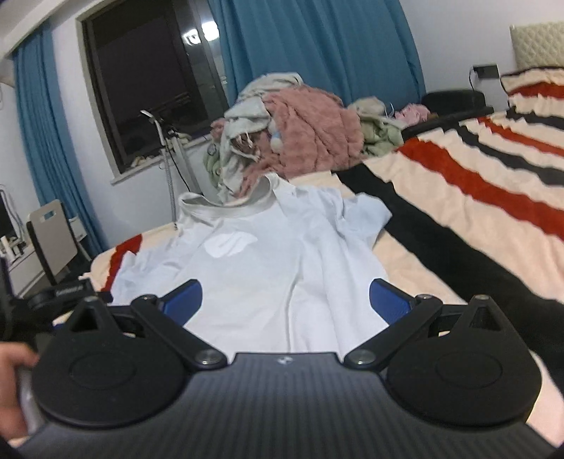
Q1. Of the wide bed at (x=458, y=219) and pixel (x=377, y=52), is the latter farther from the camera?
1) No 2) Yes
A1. 2

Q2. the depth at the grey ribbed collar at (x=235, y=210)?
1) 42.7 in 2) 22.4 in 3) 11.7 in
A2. 2

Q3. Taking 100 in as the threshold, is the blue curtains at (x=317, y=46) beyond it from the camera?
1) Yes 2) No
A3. 2

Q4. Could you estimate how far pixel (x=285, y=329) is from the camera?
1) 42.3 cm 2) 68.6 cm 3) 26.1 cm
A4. 3

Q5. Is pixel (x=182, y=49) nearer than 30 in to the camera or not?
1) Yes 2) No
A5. 2

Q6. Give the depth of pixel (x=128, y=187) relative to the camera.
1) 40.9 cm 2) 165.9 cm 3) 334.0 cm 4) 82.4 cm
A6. 2

